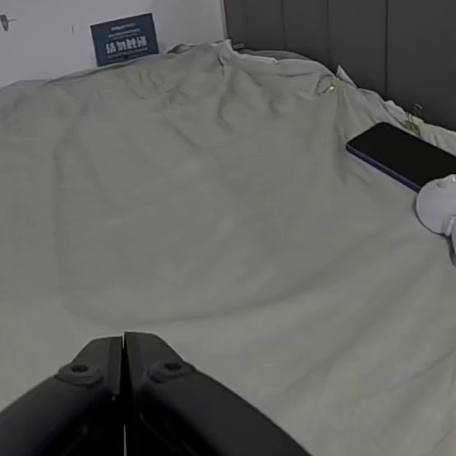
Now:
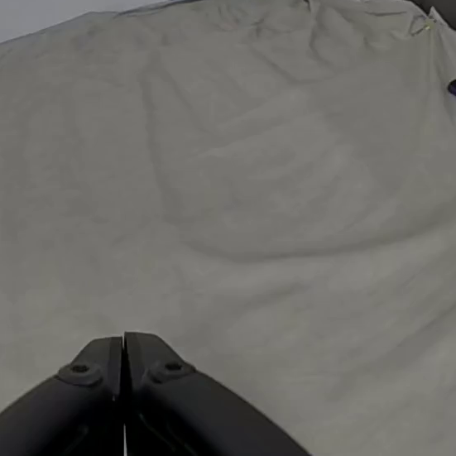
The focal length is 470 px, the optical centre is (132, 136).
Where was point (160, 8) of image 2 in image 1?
[86, 76]
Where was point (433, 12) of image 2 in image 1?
[339, 70]
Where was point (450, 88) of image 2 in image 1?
[347, 147]
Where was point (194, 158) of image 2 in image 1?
[93, 229]
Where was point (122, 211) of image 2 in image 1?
[23, 281]
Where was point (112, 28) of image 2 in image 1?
[37, 97]
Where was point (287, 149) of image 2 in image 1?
[180, 218]
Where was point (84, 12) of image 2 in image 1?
[14, 80]
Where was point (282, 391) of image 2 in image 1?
hidden
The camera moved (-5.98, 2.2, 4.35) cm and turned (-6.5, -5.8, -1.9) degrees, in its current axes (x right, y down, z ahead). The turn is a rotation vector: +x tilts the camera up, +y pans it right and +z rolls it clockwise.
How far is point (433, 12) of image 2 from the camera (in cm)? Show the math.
In image 1: (339, 70)
Lens distortion: too large to triangulate
Depth by eye ≈ 66.4 cm
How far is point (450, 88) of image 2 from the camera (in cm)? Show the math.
In image 1: (347, 147)
Lens distortion: too large to triangulate
Depth by eye ≈ 50.8 cm
